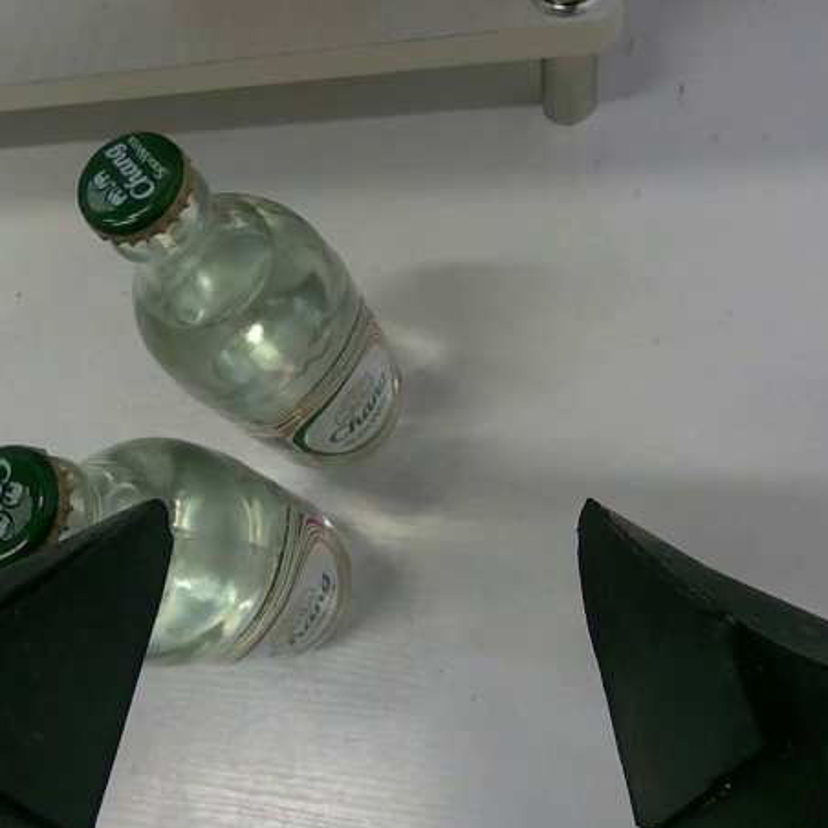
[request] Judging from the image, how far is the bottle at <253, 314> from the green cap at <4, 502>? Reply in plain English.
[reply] 7.9 cm
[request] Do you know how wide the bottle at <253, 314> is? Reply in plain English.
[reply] My estimate is 5.9 cm.
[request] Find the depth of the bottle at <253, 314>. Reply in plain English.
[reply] I'd estimate 19.3 cm.
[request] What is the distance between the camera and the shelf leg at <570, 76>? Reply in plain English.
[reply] Its depth is about 30.7 cm.
